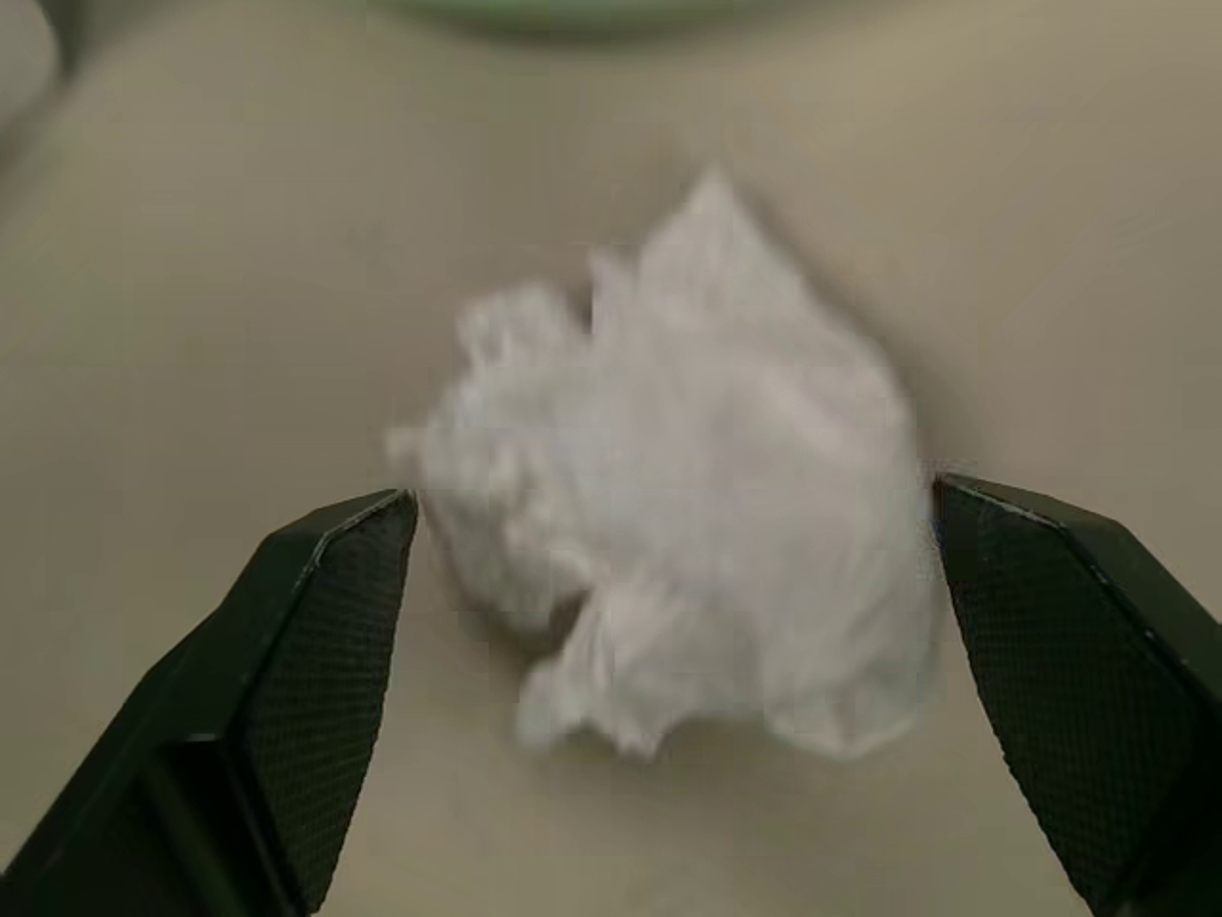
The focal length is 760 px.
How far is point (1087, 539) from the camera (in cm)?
7.2
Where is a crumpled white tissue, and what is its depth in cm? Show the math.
Pixel: (699, 488)
Endpoints: (588, 307), (799, 748)
Size in the image = √((799 - 588)² + (748 - 307)²) = 489 px
Physical size ≈ 6.8 cm
Distance from the camera = focal length × physical size / size in the image = 760 × 6.8 / 489 = 10.6 cm
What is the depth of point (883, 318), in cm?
11.1
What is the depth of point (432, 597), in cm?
10.7
